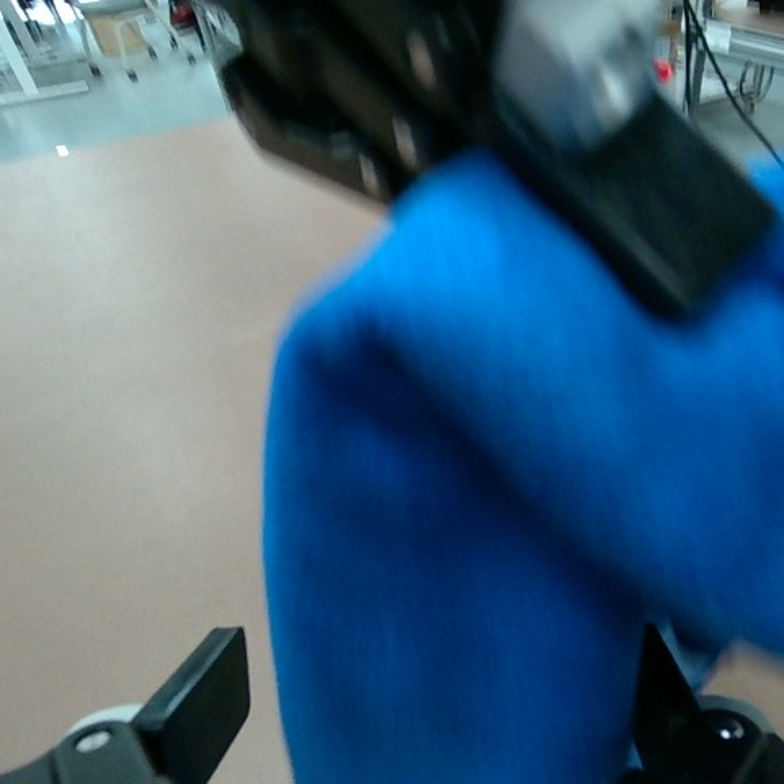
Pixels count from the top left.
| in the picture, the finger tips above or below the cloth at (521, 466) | below |
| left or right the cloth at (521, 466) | right |
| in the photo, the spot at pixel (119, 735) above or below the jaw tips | below |
